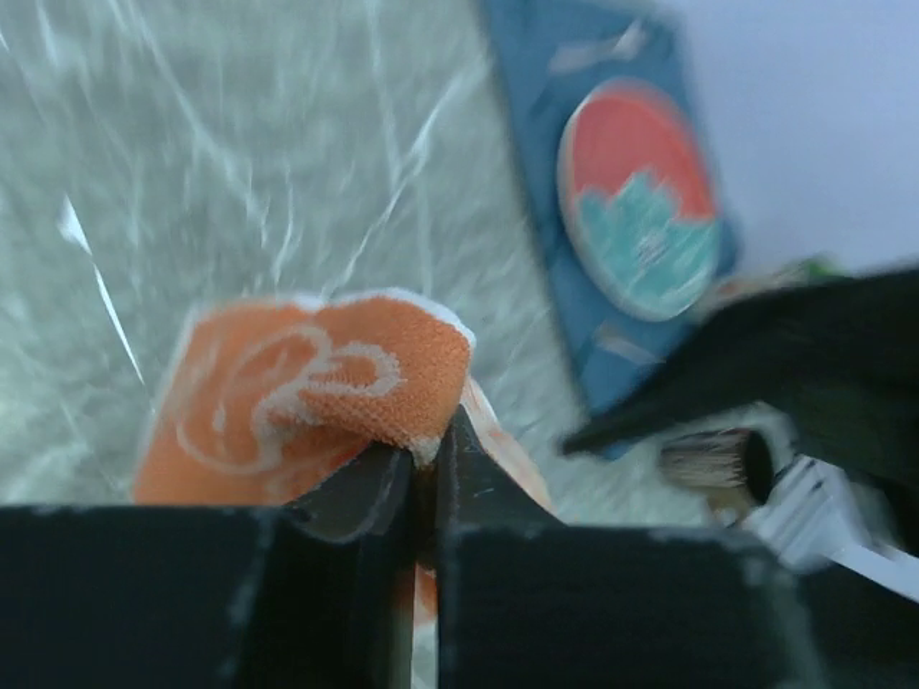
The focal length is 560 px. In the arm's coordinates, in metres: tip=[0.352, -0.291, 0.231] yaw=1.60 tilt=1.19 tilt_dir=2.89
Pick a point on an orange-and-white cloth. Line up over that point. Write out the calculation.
Orange-and-white cloth: at (297, 415)
Going straight down, the gripper lands at: (235, 442)
Offset right in the picture ~ -0.039 m (measured parallel to the ground, though from here the point appears right of the landing spot)
Offset up in the picture ~ -0.004 m
Picture right, in the arm's axes = (cos(yaw), sin(yaw)) = (cos(1.60), sin(1.60)) = (-0.029, 1.000)
Picture up, in the arm's axes = (-sin(yaw), cos(yaw)) = (-1.000, -0.029)
Move = offset right * picture right + offset up * picture up = -0.039 * (-0.029, 1.000) + (-0.004) * (-1.000, -0.029) = (0.005, -0.039) m
Target = tip + move = (0.352, -0.291) + (0.005, -0.039) = (0.357, -0.330) m
Length of the move = sqrt(0.005**2 + (-0.039)**2) = 0.039 m
Lined up before moving (within 0.02 m)? 0.039 >= 0.02, so no
